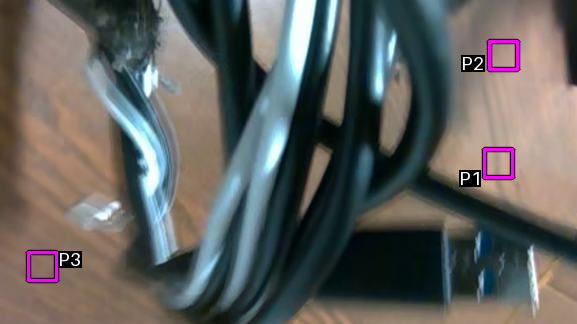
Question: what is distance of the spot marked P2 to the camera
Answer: 41.9 cm.

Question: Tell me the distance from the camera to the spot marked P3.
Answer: 22.8 cm.

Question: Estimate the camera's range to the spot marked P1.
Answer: 49.4 cm.

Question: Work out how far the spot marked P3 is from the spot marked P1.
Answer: 46.6 cm.

